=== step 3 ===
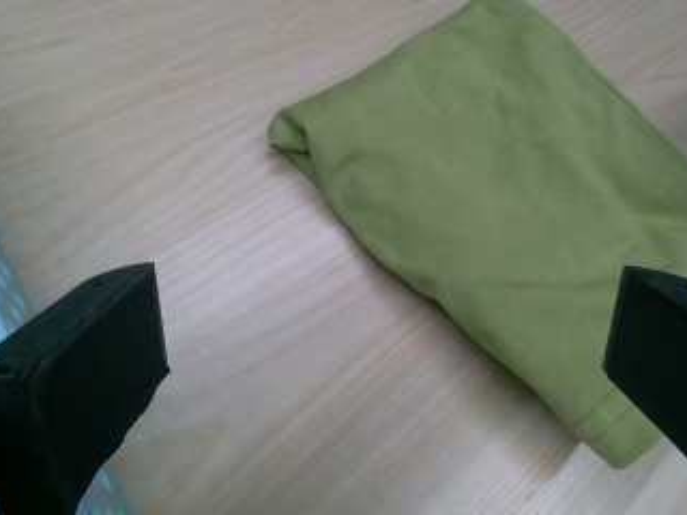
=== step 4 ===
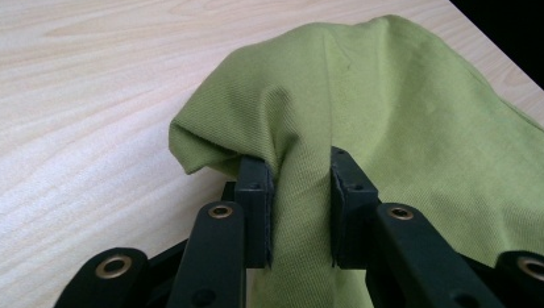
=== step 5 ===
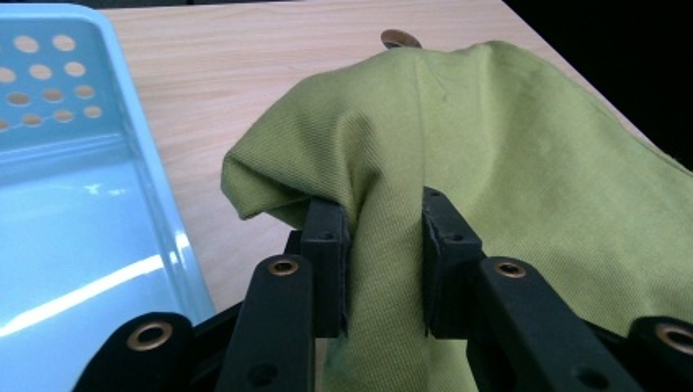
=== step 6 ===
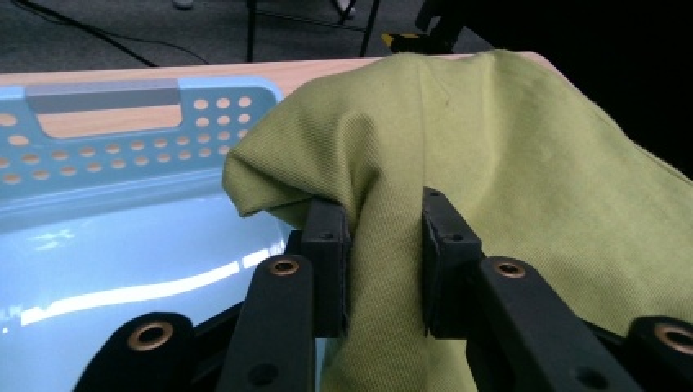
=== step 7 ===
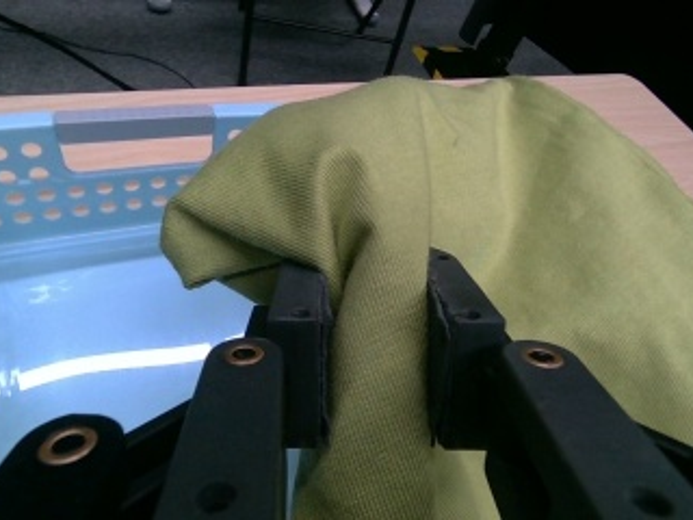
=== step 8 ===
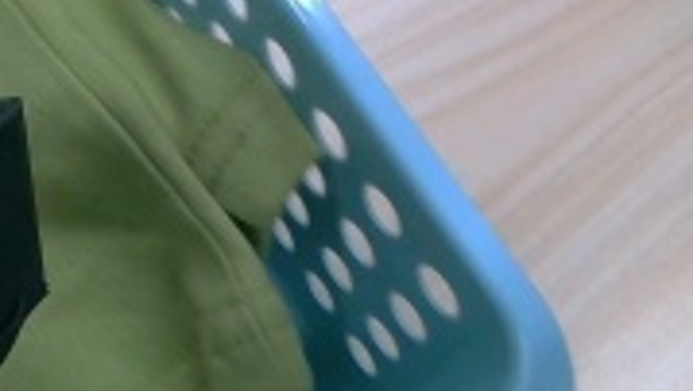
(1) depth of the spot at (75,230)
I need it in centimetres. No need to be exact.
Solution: The spot at (75,230) sits about 16 cm away.
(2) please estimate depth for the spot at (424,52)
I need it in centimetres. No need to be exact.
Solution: Approximately 23 cm.
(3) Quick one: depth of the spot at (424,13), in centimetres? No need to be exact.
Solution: Roughly 23 cm from the viewpoint.
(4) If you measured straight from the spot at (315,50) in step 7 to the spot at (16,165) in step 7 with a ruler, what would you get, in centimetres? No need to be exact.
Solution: About 153 cm.
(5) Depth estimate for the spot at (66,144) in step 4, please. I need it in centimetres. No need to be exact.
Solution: It's about 13 cm away.
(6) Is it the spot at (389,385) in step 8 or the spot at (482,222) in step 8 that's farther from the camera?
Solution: I think the spot at (389,385) in step 8.
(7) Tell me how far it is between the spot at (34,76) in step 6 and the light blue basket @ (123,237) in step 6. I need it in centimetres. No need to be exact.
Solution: That's roughly 20 cm.
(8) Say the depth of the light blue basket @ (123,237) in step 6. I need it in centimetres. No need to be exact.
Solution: 25 cm, roughly.
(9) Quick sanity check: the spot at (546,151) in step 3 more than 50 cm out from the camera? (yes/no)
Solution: no
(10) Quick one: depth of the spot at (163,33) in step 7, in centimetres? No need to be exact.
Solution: Around 147 cm.
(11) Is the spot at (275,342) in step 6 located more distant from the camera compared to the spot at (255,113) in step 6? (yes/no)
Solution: no
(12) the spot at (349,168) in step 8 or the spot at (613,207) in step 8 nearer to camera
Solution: The spot at (349,168) in step 8 is the nearer one.
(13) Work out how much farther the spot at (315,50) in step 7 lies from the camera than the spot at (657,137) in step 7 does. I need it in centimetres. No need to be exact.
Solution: That's about 104 cm.
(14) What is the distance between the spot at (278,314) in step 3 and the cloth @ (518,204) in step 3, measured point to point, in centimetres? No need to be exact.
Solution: Straight line: 13 cm.
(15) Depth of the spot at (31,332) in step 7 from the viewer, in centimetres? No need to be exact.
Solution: About 24 cm from the camera.
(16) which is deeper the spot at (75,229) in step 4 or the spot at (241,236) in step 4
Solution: That would be the spot at (75,229) in step 4.
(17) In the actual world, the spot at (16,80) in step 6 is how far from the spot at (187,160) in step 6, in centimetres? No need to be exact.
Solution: I'd say 17 cm.
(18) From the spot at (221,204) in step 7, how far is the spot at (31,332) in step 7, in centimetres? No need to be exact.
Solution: That's roughly 21 cm.
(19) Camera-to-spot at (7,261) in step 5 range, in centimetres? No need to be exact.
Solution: The depth is 18 cm.
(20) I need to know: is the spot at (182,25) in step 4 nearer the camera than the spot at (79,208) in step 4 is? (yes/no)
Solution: no
